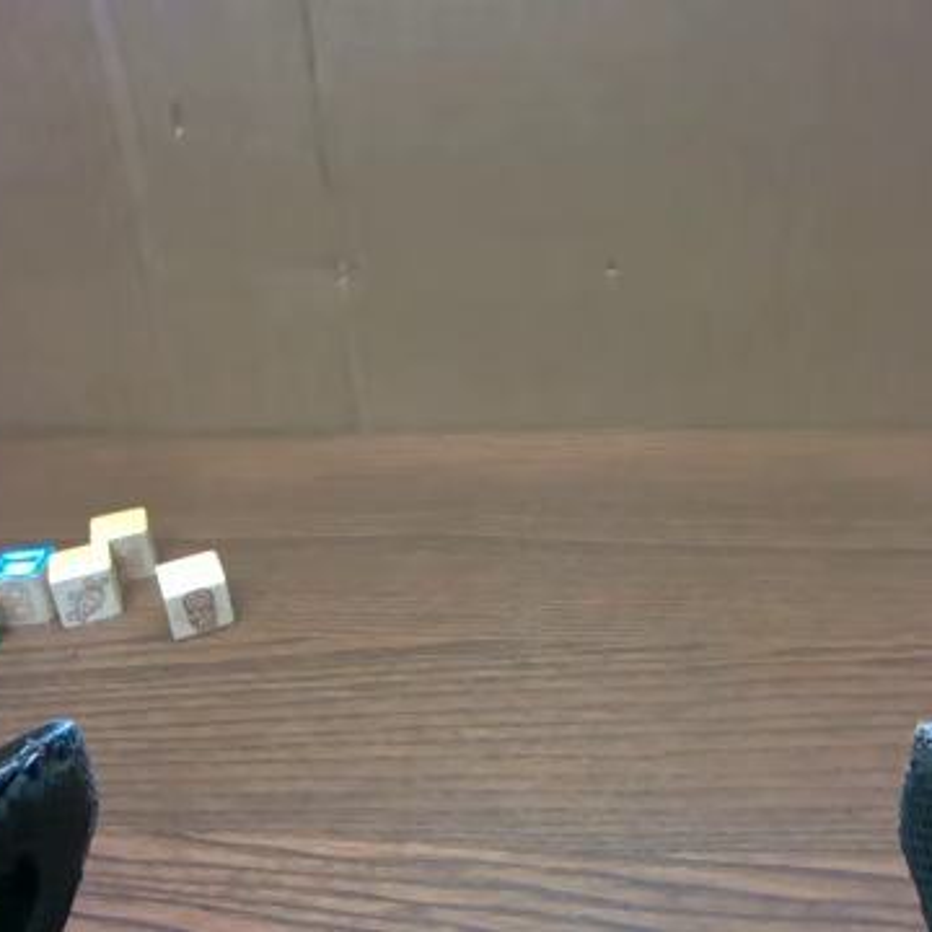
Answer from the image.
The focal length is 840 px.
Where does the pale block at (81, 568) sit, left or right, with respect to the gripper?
Left.

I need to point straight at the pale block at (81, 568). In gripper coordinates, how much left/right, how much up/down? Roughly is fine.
Left 22 centimeters, down 16 centimeters.

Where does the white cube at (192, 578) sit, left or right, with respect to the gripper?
Left.

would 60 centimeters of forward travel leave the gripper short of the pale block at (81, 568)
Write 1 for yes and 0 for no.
0

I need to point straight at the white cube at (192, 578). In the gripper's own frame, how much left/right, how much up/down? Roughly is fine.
Left 15 centimeters, down 16 centimeters.

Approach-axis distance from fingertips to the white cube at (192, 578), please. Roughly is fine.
29 centimeters.

